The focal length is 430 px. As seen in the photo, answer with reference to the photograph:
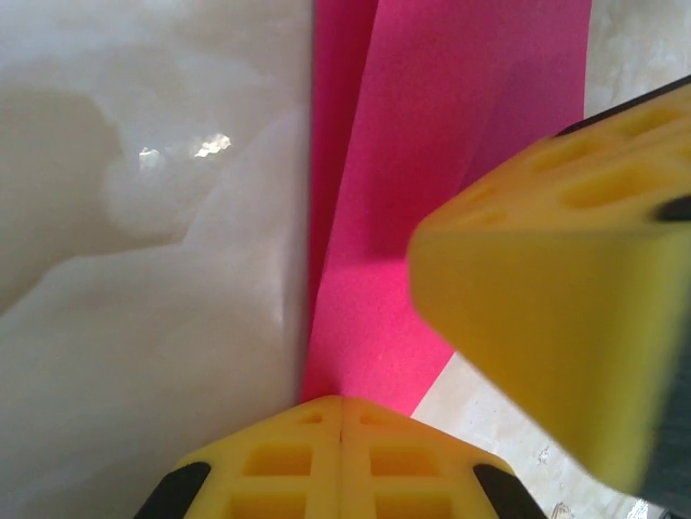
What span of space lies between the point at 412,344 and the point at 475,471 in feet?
0.147

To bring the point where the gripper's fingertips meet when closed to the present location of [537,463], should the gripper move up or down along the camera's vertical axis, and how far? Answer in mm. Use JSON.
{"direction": "down", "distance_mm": 39}

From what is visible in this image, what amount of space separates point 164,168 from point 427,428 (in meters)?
0.062

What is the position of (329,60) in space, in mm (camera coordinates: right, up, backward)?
(-2, 37, -78)

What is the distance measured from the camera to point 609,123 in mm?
75

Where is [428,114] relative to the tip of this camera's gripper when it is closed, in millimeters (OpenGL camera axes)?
(19, 67, -1)

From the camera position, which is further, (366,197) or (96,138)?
(366,197)

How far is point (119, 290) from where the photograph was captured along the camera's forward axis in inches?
2.59

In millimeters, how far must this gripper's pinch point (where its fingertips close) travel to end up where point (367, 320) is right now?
22

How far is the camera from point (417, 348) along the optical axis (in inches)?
4.17

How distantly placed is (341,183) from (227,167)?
2.3cm

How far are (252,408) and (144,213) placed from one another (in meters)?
0.042

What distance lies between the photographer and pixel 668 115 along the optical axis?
0.218 ft

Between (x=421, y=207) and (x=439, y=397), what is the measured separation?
5.3cm

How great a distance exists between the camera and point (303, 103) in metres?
0.077

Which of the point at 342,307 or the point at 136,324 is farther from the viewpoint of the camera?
the point at 342,307

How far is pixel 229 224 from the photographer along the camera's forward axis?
0.241 ft

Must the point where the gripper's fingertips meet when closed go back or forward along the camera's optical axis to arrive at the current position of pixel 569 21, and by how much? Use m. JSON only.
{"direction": "forward", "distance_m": 0.023}

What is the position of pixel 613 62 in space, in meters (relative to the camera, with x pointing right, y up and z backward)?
(0.088, 0.064, -0.135)

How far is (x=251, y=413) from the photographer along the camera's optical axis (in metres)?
0.083

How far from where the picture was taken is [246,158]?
0.239 ft

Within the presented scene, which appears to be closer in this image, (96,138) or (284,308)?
(96,138)

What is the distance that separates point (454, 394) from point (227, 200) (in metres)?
0.083

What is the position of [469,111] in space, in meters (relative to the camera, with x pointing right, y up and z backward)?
(0.031, 0.036, -0.102)

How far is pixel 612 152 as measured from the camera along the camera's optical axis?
2.51 inches
